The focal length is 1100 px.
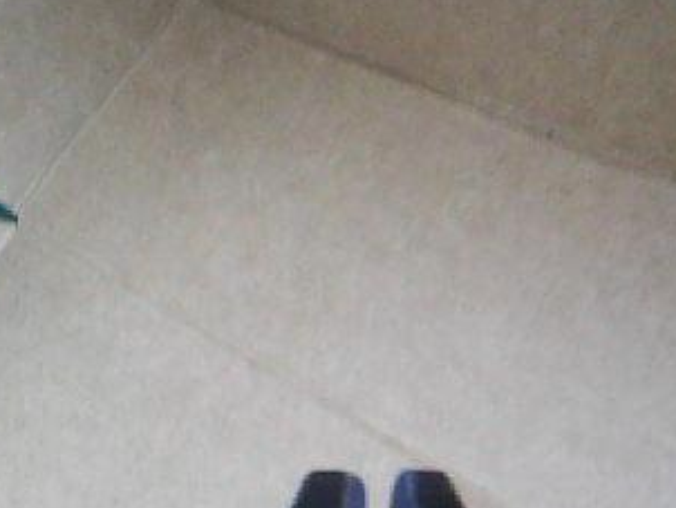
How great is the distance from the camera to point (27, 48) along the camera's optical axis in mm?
355

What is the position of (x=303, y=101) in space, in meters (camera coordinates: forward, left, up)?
(0.349, 0.011, 0.048)

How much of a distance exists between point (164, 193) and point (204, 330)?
5.2 cm

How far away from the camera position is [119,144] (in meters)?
0.370

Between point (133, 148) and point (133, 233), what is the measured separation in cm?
3.3

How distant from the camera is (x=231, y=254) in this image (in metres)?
0.332

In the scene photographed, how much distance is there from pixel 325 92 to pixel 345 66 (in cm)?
1.2

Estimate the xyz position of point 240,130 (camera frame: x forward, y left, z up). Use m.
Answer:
(0.353, 0.031, 0.039)

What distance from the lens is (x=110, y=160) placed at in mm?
368

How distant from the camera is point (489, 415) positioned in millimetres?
286

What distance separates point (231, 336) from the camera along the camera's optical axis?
0.321 m

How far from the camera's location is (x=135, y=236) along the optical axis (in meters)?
0.350

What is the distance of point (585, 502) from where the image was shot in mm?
269

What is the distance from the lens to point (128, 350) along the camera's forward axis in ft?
1.092

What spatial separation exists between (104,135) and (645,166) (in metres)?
0.179

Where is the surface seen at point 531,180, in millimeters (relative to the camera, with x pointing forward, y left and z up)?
(311, -55, 21)

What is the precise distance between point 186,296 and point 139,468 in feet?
0.172

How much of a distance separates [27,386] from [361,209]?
4.58 inches
